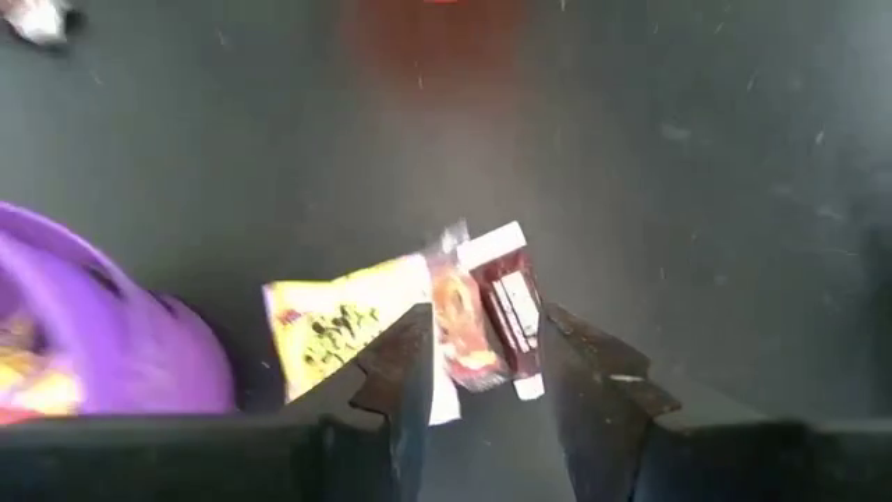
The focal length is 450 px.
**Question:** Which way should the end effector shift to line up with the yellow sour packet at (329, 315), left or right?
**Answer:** Should be left.

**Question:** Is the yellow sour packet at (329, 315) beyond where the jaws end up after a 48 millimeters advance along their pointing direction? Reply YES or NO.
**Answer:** YES

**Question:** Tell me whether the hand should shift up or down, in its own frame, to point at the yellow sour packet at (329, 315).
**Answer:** It's down.

